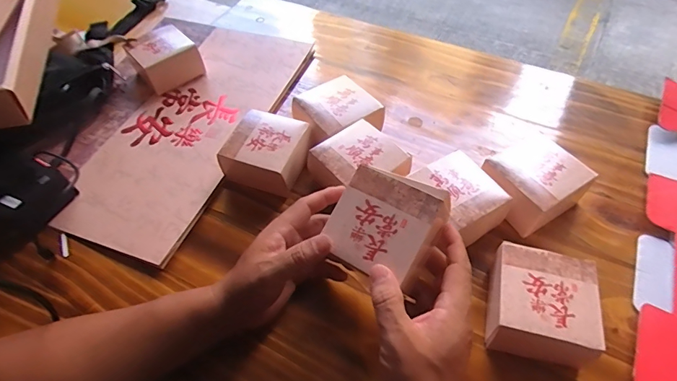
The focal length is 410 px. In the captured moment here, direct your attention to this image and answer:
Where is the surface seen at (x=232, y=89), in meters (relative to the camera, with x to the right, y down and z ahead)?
(-0.164, -0.158, 0.640)

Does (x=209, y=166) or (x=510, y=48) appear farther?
(x=510, y=48)

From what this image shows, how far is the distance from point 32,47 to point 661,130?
82.7cm

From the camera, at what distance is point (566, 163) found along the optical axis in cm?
46.3

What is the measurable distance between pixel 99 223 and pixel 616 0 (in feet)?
9.128

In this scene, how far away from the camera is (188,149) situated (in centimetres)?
57.2

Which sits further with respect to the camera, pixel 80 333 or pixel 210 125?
pixel 210 125

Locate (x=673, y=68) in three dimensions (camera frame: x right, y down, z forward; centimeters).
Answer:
(150.4, -54.7, 185.2)

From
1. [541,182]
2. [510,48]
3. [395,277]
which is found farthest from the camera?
[510,48]

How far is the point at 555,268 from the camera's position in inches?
15.13

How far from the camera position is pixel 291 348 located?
0.405 meters

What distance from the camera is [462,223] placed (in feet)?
1.367

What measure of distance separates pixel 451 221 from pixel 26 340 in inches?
15.46

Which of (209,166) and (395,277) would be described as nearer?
(395,277)

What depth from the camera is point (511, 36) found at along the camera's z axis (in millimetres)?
2067

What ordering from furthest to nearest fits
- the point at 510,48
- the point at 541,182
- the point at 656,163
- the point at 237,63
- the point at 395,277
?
the point at 510,48 → the point at 237,63 → the point at 656,163 → the point at 541,182 → the point at 395,277

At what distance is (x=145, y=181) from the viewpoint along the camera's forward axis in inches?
21.13

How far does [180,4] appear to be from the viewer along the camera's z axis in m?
0.810

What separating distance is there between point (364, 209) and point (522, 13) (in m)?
2.277

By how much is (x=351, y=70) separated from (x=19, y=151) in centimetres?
50.8

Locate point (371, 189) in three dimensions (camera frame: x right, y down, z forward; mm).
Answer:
(29, -1, 360)

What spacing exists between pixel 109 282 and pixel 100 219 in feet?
0.300

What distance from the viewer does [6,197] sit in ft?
1.538
